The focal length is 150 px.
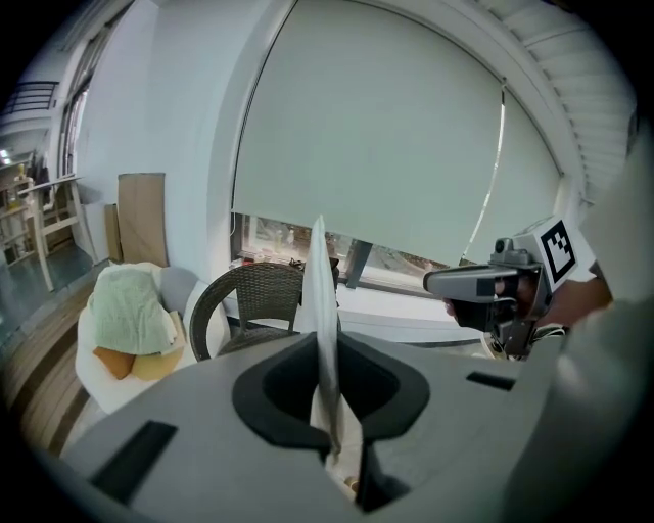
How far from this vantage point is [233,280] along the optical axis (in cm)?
56.6

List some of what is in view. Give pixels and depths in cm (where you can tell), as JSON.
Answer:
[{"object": "thin cushion", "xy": [322, 297]}, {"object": "chair", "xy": [246, 297], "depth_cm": 61.5}]

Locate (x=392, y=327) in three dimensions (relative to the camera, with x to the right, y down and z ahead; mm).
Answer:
(487, 499, 1046)

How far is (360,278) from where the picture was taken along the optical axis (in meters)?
1.23

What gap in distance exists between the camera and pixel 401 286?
4.231ft

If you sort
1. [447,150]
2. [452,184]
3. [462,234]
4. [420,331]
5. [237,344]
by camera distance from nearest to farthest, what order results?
1. [237,344]
2. [447,150]
3. [452,184]
4. [462,234]
5. [420,331]

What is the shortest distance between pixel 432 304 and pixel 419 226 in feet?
2.55

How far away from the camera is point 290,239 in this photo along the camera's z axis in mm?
1396

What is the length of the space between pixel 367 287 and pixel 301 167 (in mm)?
981

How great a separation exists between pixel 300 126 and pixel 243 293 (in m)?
0.91

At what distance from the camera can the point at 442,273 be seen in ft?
0.49

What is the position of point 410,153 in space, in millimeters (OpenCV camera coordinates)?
(491, -635, 742)

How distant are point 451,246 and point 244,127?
5.269 ft

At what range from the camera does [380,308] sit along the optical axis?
1.03 m

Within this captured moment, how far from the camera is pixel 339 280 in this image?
118.8cm

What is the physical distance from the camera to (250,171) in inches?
30.45

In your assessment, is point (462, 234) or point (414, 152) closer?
point (414, 152)

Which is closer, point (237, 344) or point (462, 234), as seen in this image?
point (237, 344)
